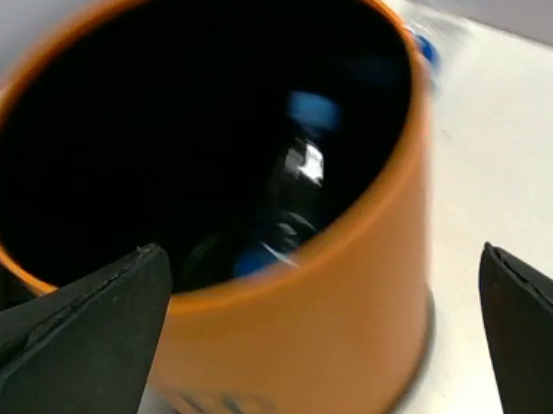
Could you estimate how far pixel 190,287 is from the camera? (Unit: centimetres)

About 47.5 cm from the camera.

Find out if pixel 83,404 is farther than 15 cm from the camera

nope

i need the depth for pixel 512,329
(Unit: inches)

Roughly 4.6 in.

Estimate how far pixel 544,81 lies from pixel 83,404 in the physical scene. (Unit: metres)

~0.594 m

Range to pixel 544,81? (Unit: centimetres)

Roughly 58.0 cm.

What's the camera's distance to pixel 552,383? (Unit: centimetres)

Close to 9.3 cm.

